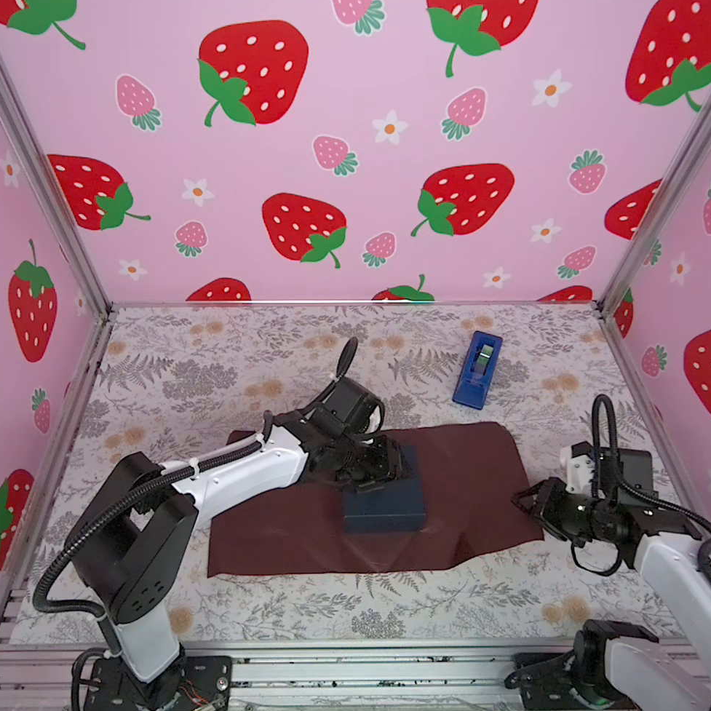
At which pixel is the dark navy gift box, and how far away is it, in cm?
(378, 511), 84.1 cm
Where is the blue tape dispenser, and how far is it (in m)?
(474, 381), 1.020 m
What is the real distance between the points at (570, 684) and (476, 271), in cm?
81.1
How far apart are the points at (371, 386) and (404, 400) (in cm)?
7.4
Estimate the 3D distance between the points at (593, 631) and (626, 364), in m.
0.695
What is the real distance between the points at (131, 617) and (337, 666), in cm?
41.7
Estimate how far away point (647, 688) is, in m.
0.567
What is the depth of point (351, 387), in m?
0.703
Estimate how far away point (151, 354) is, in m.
1.148
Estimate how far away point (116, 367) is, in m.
1.128
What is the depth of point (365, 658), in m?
0.787
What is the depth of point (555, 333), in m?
1.189
